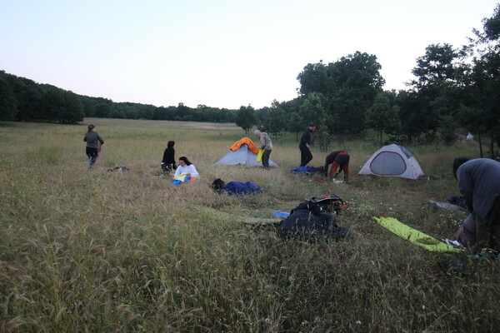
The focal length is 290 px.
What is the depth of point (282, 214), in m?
5.508
